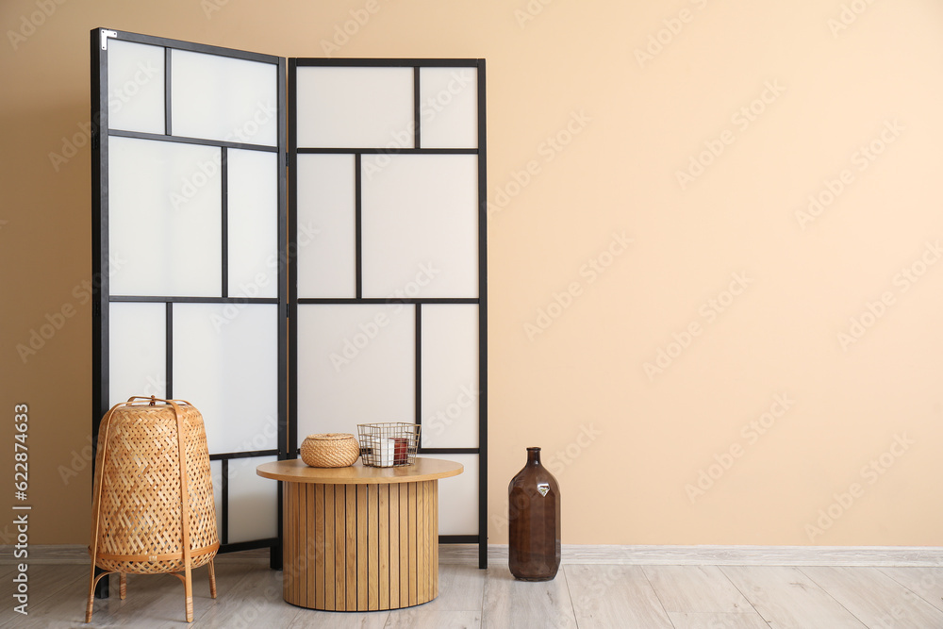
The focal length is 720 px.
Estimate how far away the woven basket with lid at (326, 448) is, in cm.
269.5
